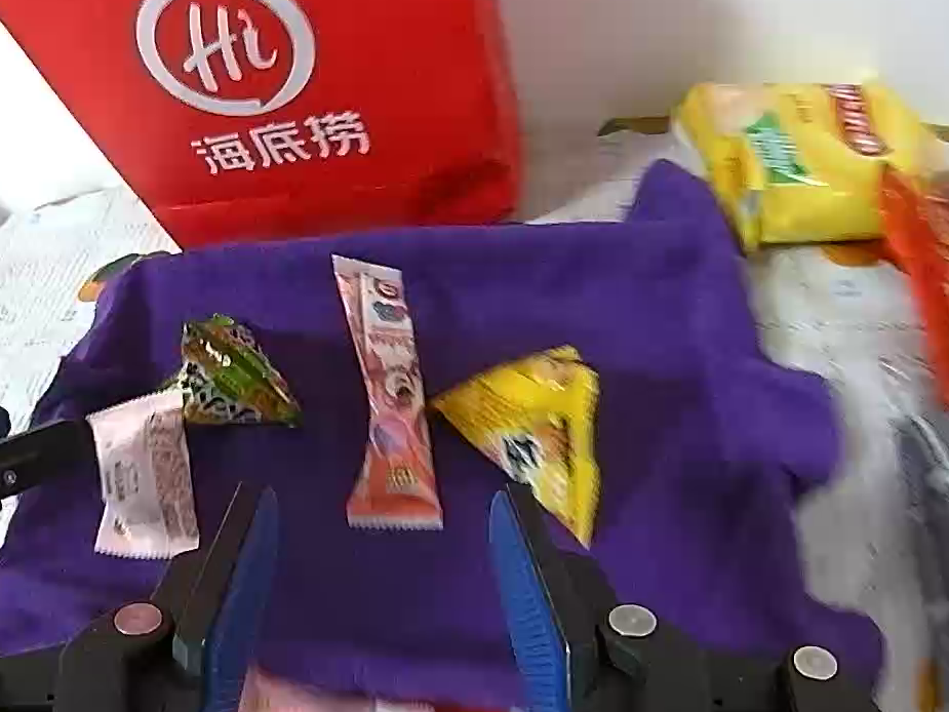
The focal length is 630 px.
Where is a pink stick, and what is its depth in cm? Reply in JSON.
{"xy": [391, 400], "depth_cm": 26.5}
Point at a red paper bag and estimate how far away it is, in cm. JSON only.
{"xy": [268, 51], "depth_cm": 25.9}
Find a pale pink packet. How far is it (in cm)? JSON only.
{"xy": [150, 472], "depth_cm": 27.7}
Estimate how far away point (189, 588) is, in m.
0.080
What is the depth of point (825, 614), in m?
0.161
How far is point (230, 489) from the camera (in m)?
0.285
